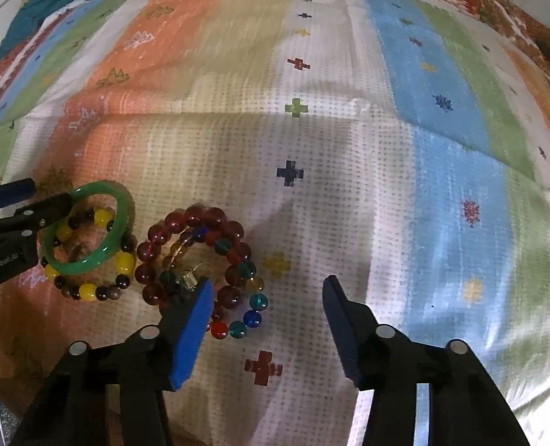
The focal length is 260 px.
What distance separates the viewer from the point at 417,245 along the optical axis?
14.5 cm

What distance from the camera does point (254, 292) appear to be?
0.136 metres

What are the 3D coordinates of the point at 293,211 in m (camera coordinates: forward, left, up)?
(0.150, -0.011, 0.007)

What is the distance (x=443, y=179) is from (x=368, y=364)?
0.151 meters

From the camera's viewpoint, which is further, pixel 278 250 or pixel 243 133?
pixel 243 133

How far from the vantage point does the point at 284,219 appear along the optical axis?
14.9 centimetres

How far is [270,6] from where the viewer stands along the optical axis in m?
0.231

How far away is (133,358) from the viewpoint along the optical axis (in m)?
0.061

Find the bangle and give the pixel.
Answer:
(122, 203)

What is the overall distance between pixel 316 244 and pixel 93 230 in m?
0.151

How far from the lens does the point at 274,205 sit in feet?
0.499

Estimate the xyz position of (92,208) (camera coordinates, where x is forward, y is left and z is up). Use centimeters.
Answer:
(15.1, 13.1, 1.0)

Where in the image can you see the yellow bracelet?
[89,291]

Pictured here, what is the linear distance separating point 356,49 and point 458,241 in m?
0.200

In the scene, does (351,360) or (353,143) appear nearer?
(351,360)

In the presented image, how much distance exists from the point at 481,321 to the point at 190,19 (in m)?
0.411

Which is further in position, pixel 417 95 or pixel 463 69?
pixel 463 69

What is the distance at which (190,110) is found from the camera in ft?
0.581

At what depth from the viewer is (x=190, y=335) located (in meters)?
0.080
